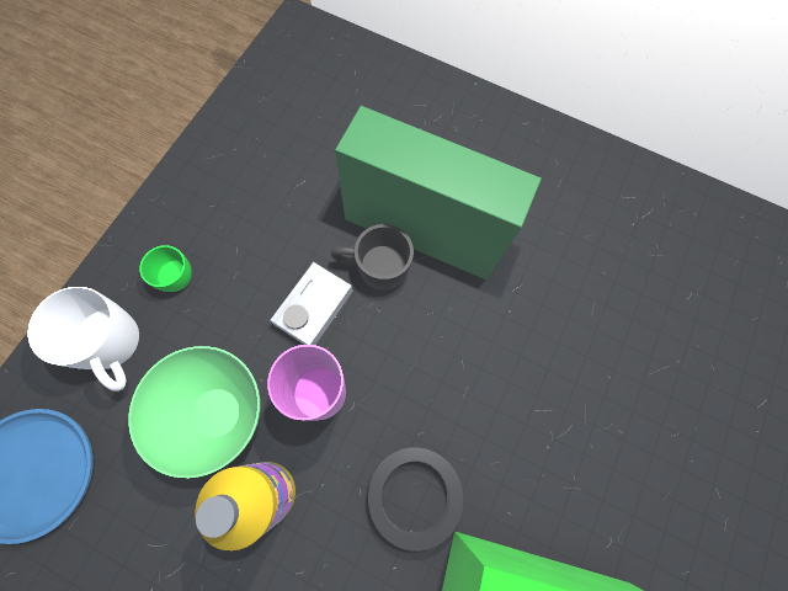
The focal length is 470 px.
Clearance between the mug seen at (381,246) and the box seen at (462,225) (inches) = 0.2
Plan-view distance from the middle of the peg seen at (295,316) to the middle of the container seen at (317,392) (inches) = 3.7
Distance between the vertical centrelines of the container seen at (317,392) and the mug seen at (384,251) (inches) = 7.1
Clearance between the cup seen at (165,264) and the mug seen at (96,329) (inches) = 1.6
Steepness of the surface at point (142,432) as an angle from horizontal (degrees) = 73
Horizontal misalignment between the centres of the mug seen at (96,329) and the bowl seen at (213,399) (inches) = 6.6
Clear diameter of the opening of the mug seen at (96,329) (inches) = 3.3
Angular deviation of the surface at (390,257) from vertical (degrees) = 90
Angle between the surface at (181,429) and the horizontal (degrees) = 49
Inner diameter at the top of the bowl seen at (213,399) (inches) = 5.1
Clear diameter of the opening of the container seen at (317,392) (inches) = 2.7
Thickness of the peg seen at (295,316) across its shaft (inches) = 1.1
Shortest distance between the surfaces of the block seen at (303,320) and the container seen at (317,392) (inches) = 0.9
